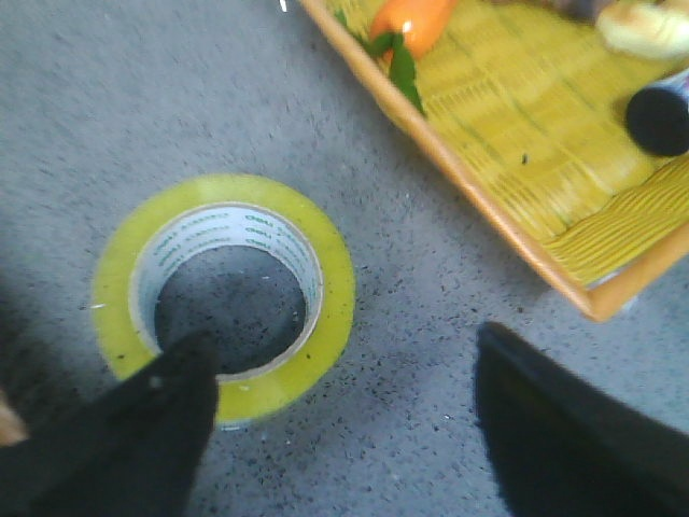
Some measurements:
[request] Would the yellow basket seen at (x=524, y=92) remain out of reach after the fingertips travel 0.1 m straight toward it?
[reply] Yes
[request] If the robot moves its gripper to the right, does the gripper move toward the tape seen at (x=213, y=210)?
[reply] No
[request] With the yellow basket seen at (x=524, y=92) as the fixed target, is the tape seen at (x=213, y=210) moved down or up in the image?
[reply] Up
